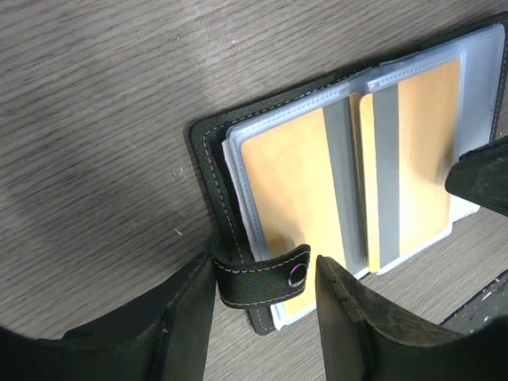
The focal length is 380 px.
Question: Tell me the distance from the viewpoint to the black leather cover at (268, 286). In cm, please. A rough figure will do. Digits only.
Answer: 14

